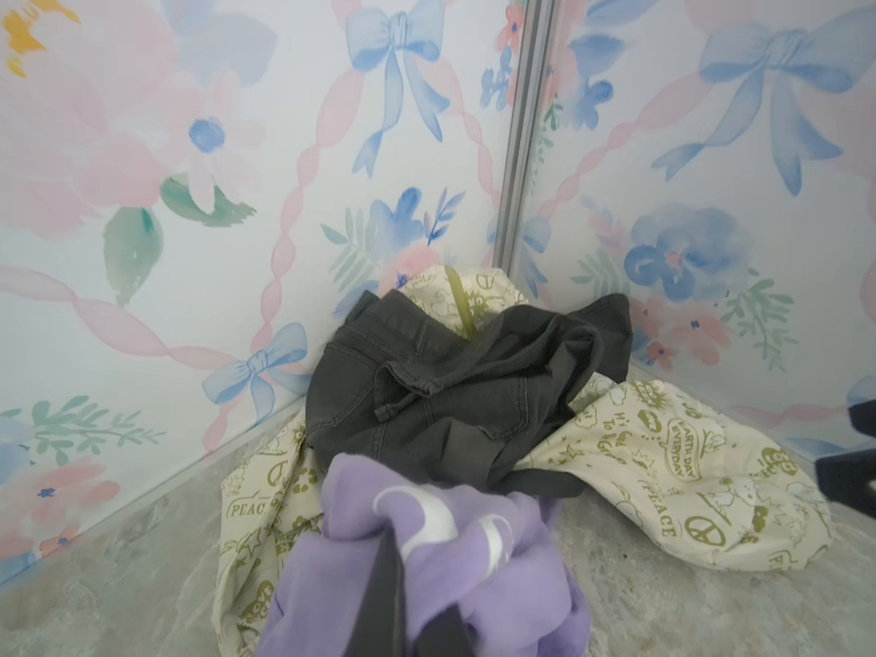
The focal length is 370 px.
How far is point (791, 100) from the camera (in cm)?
39.1
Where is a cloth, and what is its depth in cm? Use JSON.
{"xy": [719, 496], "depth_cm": 36.9}
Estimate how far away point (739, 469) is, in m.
0.42
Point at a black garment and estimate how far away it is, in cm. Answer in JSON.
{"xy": [442, 404], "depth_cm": 40.3}
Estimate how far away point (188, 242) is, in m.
0.37
